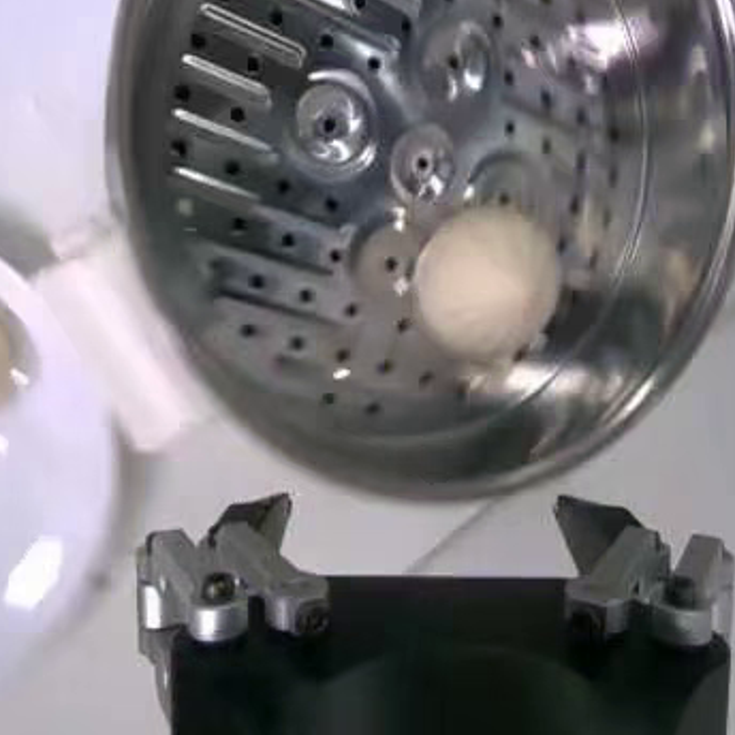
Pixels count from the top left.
pixel of the steamer = (428, 184)
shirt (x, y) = not in this picture
